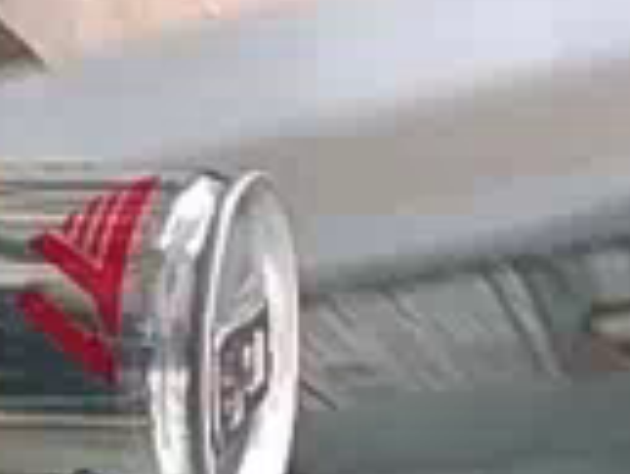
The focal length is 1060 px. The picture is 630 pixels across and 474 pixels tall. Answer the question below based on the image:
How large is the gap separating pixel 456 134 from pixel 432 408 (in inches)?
9.74

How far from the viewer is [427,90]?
0.246 m

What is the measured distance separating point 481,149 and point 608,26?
1.71 inches

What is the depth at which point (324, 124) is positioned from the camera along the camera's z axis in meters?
0.254

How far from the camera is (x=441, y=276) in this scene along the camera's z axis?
0.331 metres

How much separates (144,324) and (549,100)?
0.487ft

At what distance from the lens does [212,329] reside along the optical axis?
0.426 feet

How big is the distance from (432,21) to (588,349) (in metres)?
0.198

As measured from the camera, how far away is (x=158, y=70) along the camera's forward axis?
272 mm

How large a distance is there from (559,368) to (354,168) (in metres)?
0.199

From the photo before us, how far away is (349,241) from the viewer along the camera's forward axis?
0.307m

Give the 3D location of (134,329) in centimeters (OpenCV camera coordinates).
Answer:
(-2.1, 1.1, 12.4)

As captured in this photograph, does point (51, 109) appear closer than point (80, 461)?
No

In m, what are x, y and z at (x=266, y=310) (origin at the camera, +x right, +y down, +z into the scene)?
(-0.007, 0.010, 0.149)

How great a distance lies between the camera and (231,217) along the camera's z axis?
13.8 centimetres

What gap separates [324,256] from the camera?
1.034 feet

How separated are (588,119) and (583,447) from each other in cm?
34.7

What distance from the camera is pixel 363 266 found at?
1.052 feet

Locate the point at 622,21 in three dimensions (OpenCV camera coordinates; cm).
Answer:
(6.6, -4.6, 23.4)

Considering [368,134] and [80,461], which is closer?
[80,461]
